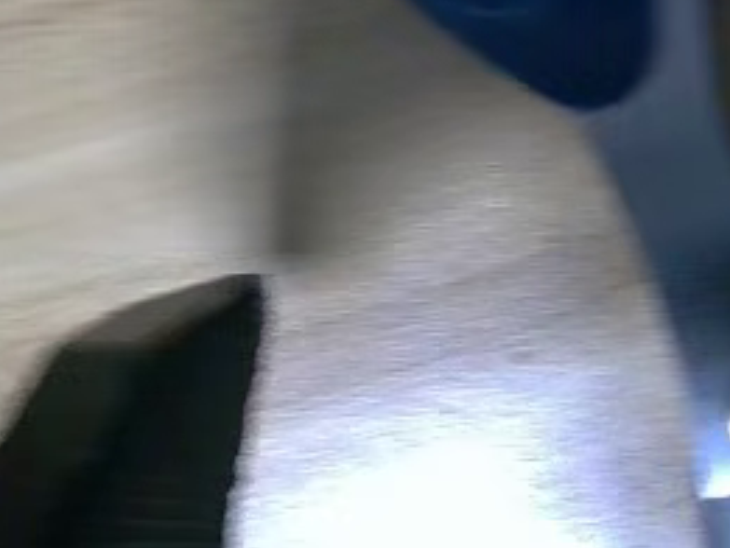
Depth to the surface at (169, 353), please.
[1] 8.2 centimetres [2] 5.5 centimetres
1
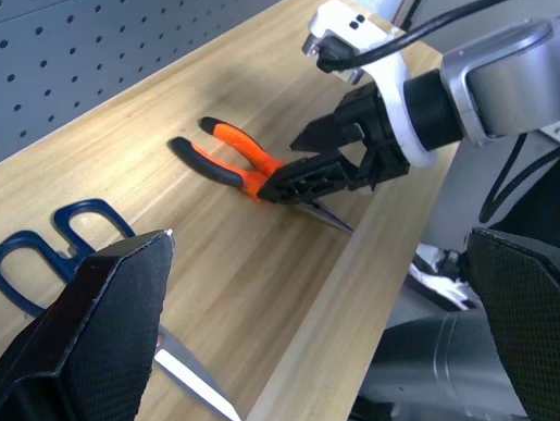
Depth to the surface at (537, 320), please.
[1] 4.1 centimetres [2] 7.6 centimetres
2
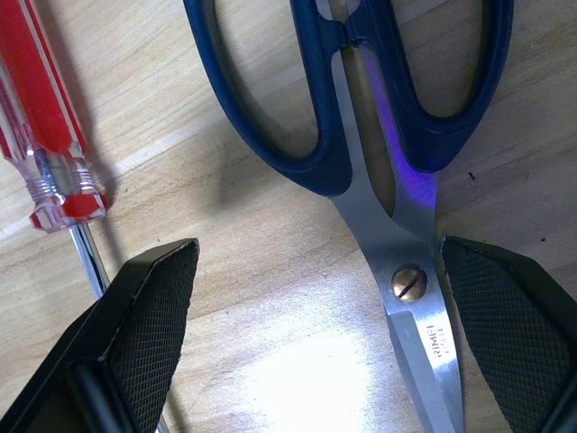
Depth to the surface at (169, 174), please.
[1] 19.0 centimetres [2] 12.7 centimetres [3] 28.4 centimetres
2
